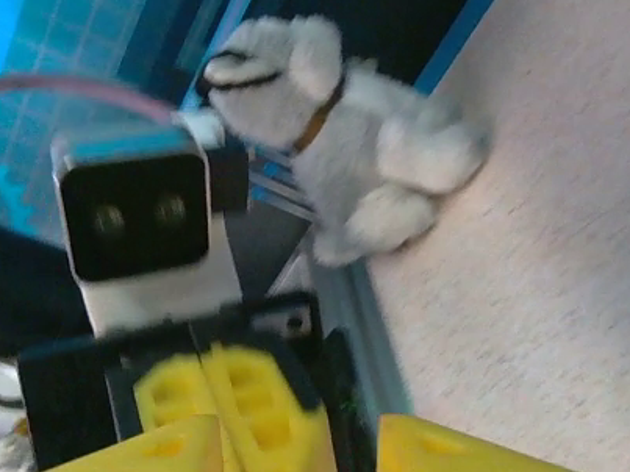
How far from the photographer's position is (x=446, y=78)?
613 millimetres

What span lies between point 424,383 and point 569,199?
16.8 centimetres

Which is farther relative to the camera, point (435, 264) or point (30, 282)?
point (435, 264)

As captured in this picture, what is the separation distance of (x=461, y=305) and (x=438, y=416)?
0.081 meters

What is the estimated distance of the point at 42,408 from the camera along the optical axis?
180 mm

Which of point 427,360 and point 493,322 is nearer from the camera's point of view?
point 493,322

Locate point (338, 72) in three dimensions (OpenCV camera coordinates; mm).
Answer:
(19, -133, 496)

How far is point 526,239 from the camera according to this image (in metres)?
0.418

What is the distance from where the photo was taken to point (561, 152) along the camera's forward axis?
0.419 metres

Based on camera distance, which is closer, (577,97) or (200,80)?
(577,97)

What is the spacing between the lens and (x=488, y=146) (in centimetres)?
50.1

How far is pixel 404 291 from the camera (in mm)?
532

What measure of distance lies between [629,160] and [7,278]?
1.107 feet

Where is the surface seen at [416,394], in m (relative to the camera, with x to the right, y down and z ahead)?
(0.075, 0.118, 0.460)

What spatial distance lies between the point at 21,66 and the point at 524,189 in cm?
52.8

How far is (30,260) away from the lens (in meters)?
0.251

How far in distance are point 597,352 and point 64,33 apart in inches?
22.74

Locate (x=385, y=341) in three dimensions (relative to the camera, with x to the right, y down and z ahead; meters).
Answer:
(0.060, 0.090, 0.529)

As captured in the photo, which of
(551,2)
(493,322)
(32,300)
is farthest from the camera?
(551,2)

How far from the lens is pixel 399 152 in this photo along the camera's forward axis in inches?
19.52

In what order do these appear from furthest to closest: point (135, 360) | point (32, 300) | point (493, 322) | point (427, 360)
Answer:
point (427, 360) → point (493, 322) → point (32, 300) → point (135, 360)

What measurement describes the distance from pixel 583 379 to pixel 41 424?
0.901 ft

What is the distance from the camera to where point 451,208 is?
516 millimetres
